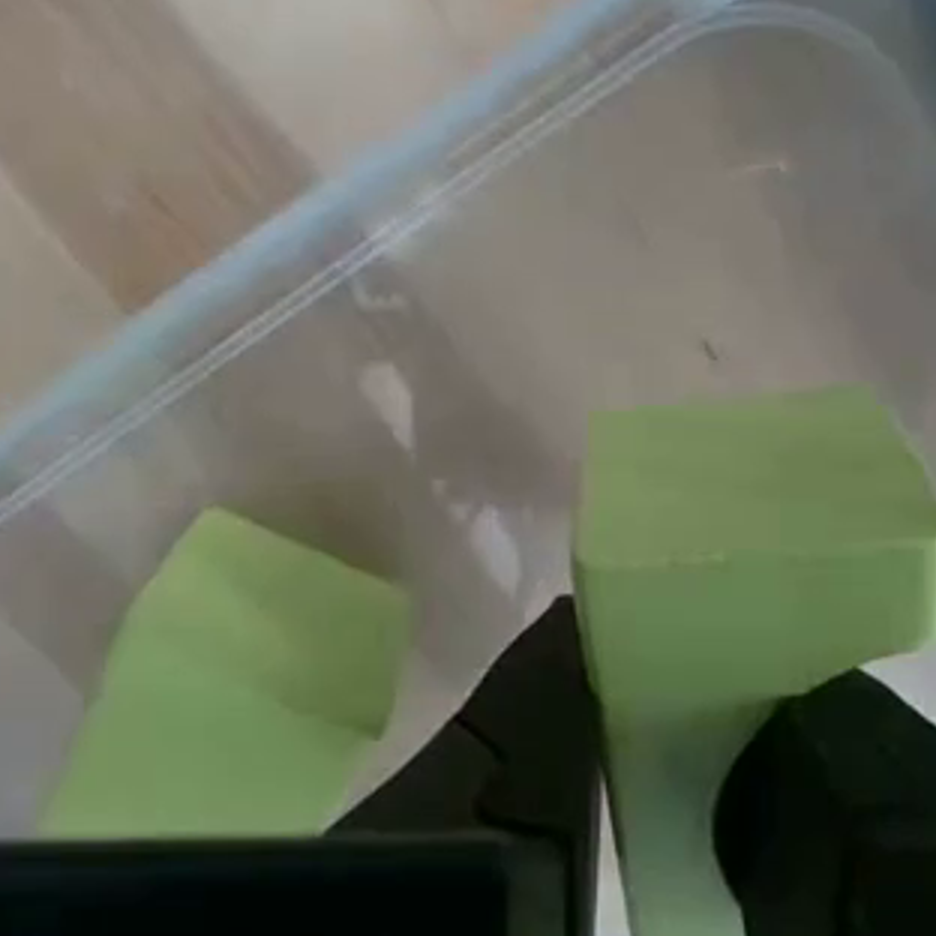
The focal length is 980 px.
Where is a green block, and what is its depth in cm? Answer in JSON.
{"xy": [244, 703], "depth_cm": 10.0}
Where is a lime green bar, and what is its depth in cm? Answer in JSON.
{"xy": [763, 541], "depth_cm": 7.7}
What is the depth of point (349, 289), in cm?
12.1
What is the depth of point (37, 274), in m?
0.119
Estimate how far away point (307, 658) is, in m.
0.109
